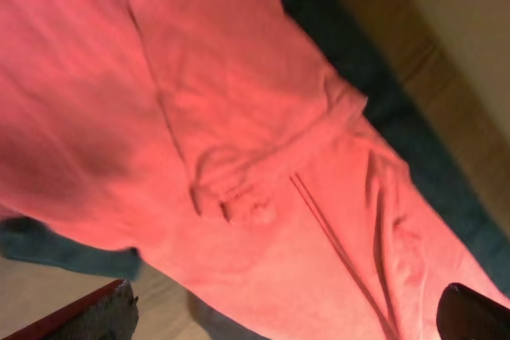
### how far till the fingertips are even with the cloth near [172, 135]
143 mm.

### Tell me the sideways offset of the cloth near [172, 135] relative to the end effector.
Left: 79 mm.

